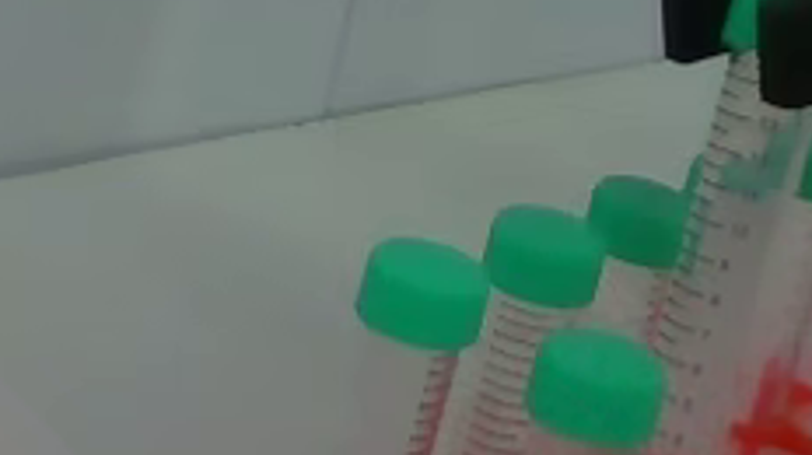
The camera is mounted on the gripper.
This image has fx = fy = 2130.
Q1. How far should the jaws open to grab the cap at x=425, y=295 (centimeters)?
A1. 2.1 centimeters

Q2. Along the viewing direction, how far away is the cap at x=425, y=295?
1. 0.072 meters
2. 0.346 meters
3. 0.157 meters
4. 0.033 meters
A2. 2.

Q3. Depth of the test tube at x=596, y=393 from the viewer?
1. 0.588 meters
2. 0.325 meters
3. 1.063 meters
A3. 2.

